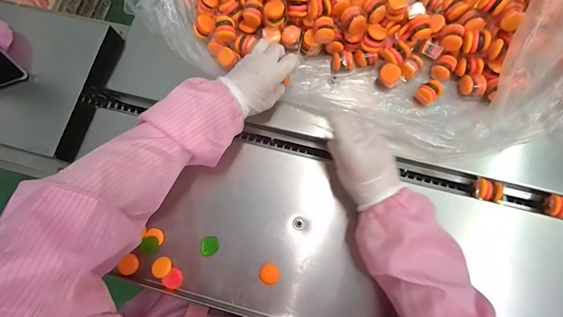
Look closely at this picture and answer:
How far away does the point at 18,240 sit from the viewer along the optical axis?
25.2 cm

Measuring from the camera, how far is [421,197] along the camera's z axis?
1.182ft

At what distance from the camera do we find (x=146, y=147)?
0.345 metres

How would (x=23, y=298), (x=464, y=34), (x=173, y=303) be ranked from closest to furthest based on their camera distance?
1. (x=23, y=298)
2. (x=464, y=34)
3. (x=173, y=303)

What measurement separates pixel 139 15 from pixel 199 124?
251mm

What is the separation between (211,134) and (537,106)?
1.488 ft

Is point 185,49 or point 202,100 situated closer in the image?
point 202,100

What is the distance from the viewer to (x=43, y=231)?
26.2 cm

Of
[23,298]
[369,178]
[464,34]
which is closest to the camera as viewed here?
[23,298]

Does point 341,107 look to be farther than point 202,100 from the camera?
Yes

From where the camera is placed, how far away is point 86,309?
252 millimetres

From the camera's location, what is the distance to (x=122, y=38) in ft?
1.763

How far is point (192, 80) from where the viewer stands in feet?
1.275

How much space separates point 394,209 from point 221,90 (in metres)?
0.248

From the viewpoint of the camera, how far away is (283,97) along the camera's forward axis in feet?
1.505

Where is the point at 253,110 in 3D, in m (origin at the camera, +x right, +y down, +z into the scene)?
(-0.038, -0.065, 0.414)

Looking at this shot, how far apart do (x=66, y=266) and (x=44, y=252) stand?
2.3cm

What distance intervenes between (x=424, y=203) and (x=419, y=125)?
0.150 meters

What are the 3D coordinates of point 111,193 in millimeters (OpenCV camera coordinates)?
(-183, 37, 330)

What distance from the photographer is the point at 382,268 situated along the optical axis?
337 millimetres

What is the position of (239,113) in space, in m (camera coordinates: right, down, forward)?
(-0.054, -0.058, 0.392)

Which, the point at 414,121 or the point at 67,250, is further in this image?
the point at 414,121

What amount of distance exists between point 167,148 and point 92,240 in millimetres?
121
